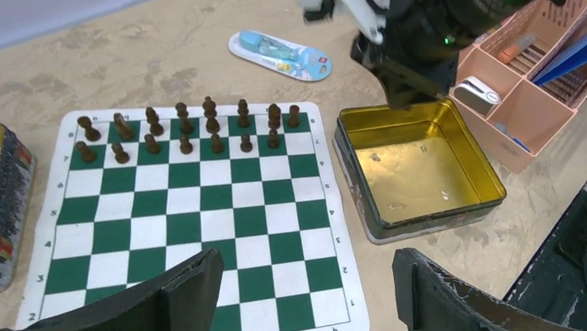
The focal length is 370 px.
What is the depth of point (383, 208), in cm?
45.9
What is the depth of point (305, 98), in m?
0.541
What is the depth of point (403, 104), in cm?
40.0
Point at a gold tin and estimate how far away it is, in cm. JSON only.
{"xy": [424, 182], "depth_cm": 49.1}
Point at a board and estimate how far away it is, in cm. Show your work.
Pixel: (132, 215)
Edges: (35, 243), (347, 231)
Size in the image = sqrt((347 - 35)^2 + (243 - 231)^2) = 312 px
True size: about 33.4 cm
Distance = focal length * true size / size in the image = 370 * 33.4 / 312 = 39.6 cm
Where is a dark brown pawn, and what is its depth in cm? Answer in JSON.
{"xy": [92, 135], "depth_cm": 44.4}
